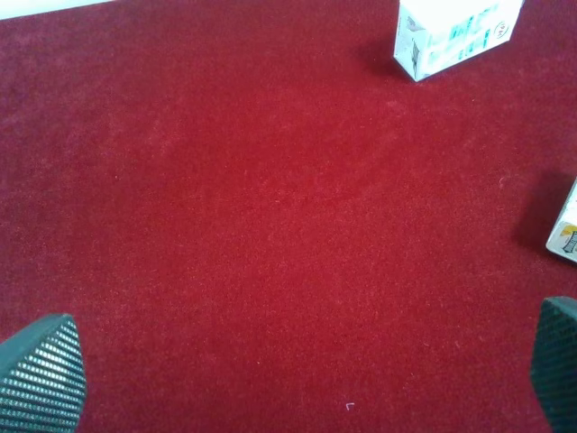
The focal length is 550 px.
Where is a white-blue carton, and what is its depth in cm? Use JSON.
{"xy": [455, 32], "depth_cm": 48.6}
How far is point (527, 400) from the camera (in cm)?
34.8
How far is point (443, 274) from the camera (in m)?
0.402
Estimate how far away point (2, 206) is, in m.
0.462
